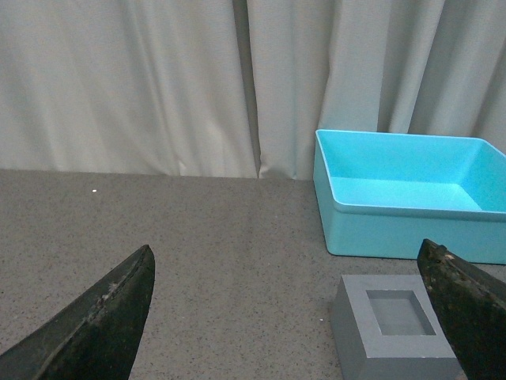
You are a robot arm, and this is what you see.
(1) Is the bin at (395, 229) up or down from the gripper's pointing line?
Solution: For pointing at the bin at (395, 229), the required vertical shift in the end effector's frame is down.
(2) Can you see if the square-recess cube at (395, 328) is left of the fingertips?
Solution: No
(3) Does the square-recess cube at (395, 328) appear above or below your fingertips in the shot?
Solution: In the shot, the square-recess cube at (395, 328) is below the fingertips.
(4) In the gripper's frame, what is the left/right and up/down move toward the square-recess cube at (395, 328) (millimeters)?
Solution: Aligning the claw with the square-recess cube at (395, 328) in the tool frame takes 128 mm right and 195 mm down.
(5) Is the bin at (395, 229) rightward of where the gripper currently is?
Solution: Yes
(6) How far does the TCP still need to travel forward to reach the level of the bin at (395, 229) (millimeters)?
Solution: The approach-axis offset between the TCP and the bin at (395, 229) is 262 mm.
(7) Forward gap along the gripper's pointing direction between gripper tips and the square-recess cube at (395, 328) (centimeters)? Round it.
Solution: The approach-axis offset between the TCP and the square-recess cube at (395, 328) is 12 cm.
